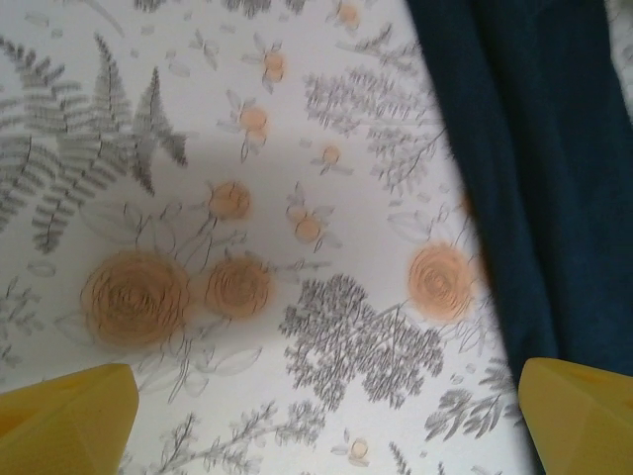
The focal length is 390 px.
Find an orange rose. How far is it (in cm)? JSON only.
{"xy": [135, 297], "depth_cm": 15.5}
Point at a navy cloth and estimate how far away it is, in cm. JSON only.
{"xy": [528, 89], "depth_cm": 23.0}
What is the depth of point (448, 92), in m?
0.23
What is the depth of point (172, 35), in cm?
18.5
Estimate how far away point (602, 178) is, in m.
0.25
